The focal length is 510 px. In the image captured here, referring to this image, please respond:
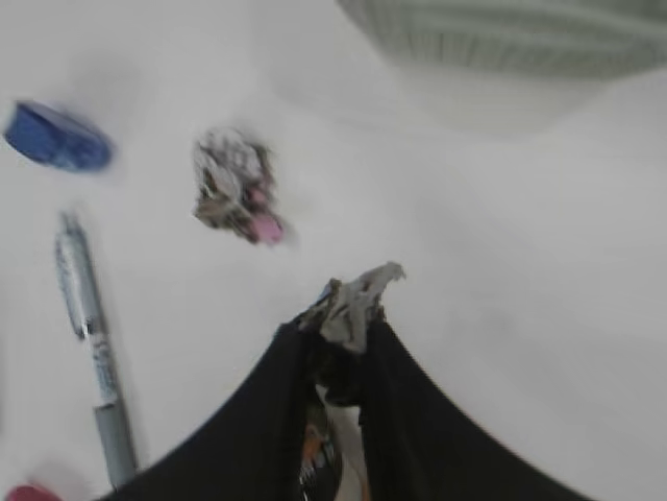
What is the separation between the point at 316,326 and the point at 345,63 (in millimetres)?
154

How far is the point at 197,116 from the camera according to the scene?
248mm

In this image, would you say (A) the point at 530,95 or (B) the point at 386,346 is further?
(A) the point at 530,95

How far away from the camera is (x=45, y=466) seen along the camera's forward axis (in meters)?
0.27

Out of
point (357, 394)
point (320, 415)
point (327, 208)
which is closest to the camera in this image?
point (357, 394)

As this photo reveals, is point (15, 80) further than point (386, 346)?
Yes

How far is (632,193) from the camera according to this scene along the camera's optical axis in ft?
0.72

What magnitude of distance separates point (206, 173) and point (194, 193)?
0.099 feet

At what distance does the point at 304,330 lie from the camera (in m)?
0.12

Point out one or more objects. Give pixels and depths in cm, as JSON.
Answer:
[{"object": "paper scrap", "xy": [356, 297], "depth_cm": 11.5}]

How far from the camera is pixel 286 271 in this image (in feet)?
0.80

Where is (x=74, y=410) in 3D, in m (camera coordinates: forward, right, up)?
(0.263, -0.133, -0.092)

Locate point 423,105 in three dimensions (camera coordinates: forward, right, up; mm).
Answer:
(232, 40, 57)

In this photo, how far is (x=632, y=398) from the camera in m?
0.22

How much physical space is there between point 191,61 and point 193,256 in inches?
3.70

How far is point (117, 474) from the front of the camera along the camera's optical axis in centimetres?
25.0

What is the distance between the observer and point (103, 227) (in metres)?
0.26

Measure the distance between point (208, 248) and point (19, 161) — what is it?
0.11m
